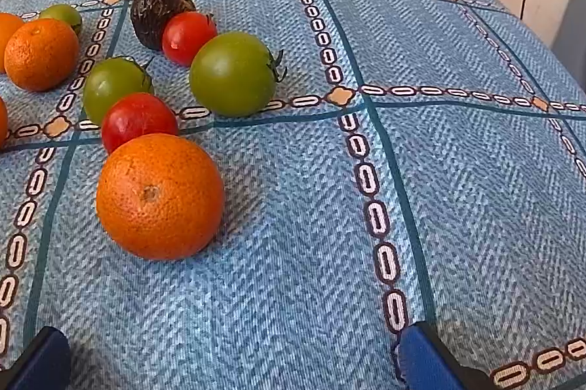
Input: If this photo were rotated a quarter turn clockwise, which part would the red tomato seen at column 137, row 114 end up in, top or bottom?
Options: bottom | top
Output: top
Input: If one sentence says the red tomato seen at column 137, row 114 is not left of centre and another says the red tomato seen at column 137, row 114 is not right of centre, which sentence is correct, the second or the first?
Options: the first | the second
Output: the second
